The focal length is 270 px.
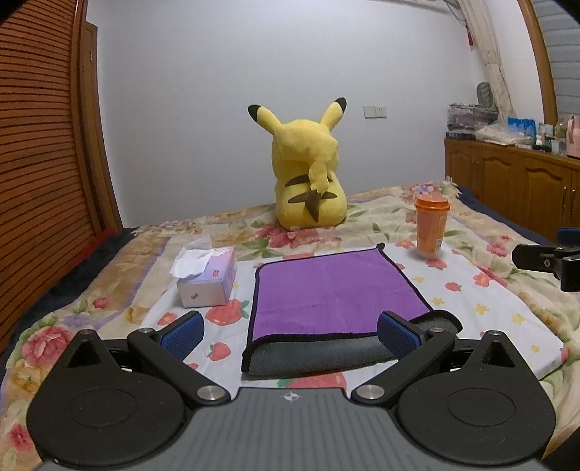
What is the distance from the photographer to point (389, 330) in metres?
0.119

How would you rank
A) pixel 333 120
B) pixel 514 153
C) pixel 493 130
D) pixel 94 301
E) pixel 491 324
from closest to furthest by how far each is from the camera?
pixel 491 324, pixel 94 301, pixel 333 120, pixel 514 153, pixel 493 130

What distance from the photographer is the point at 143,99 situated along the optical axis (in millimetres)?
1449

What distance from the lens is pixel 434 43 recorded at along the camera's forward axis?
4.596 ft

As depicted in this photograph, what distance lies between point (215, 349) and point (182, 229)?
28.37 inches

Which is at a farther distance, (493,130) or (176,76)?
(176,76)

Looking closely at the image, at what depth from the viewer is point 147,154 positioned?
161.7 centimetres

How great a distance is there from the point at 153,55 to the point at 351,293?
199.4 cm

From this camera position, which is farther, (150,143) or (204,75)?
(150,143)

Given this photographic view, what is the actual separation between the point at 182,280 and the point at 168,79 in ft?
5.532

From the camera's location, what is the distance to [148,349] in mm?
77

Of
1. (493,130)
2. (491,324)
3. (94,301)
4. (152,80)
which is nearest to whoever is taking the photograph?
(491,324)

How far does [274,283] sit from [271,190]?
137.5 cm

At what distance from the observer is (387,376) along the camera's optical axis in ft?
0.218

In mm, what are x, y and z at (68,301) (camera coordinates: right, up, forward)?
(-527, -120, 462)

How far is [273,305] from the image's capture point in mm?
457

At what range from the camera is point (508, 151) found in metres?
1.098

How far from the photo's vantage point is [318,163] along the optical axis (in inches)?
29.83

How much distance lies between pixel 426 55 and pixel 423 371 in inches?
89.36

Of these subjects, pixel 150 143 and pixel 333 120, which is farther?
pixel 150 143

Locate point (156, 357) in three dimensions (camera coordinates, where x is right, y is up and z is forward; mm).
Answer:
(-44, -34, 73)

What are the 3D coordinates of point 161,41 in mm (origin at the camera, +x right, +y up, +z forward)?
(-918, 1467, 1284)

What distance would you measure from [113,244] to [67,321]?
0.448 metres
